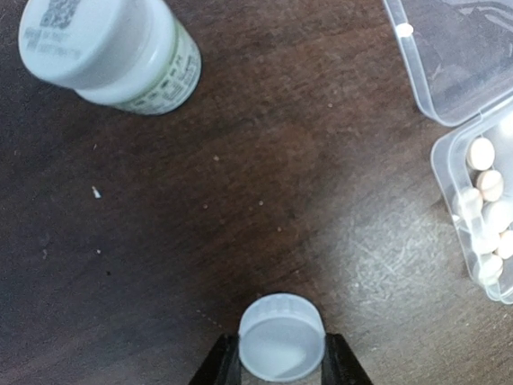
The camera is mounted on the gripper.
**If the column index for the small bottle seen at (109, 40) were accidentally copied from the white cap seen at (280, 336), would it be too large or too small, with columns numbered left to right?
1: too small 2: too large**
2: too large

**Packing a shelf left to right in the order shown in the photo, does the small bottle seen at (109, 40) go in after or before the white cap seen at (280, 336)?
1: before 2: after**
1: before

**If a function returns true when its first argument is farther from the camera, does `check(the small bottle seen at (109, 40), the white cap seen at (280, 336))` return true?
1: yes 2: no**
2: no

